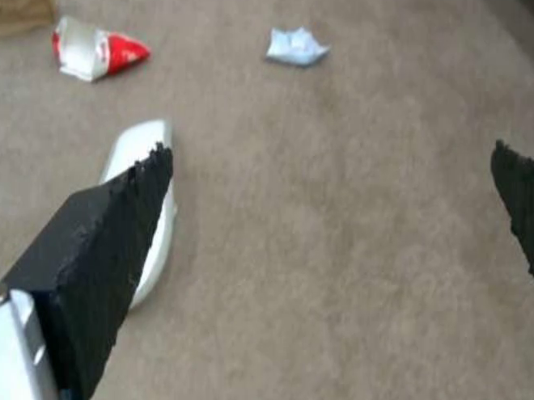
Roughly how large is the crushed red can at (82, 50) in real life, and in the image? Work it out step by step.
True size ~ 14.3 cm
Opposite edges: (51, 40), (130, 66)
Size in pixels = sqrt((130 - 51)**2 + (66 - 40)**2) = 83 px
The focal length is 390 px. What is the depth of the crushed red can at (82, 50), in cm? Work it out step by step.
Depth = focal length * true size / size in pixels = 390 * 14.3 / 83 = 67.2 cm
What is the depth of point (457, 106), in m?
0.78
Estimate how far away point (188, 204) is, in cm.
54.6
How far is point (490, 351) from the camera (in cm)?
46.2
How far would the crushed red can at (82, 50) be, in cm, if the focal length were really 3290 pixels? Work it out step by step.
Depth = focal length * true size / size in pixels = 3290 * 14.3 / 83 = 566.8 cm
